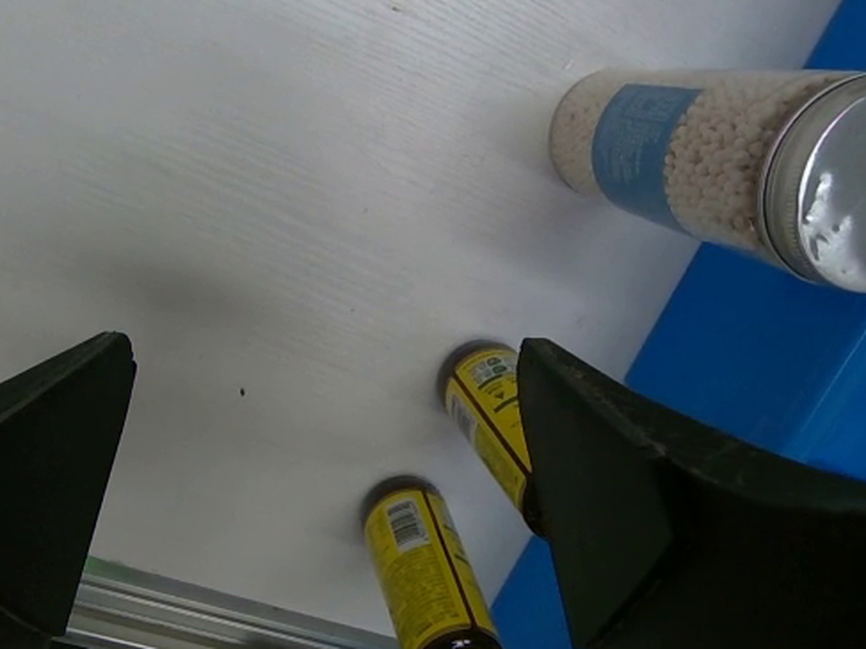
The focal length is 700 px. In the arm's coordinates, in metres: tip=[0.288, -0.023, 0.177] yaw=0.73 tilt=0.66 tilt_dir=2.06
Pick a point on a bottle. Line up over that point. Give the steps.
Bottle: pixel (436, 603)
Where the gripper would land: (269, 221)
Error right in the image ~ 0.056 m
Error up in the image ~ -0.141 m
Image right, in the arm's axes = (cos(yaw), sin(yaw)) = (cos(0.73), sin(0.73)) = (0.745, 0.667)
Image up, in the arm's axes = (-sin(yaw), cos(yaw)) = (-0.667, 0.745)
Move = error right * image right + error up * image up = 0.056 * (0.745, 0.667) + (-0.141) * (-0.667, 0.745) = (0.136, -0.068) m
Target = tip + move = (0.288, -0.023) + (0.136, -0.068) = (0.424, -0.091) m
Distance to move = sqrt(0.136**2 + (-0.068)**2) = 0.152 m
Lined up before the move (within 0.02 m)? 0.152 >= 0.02, so no
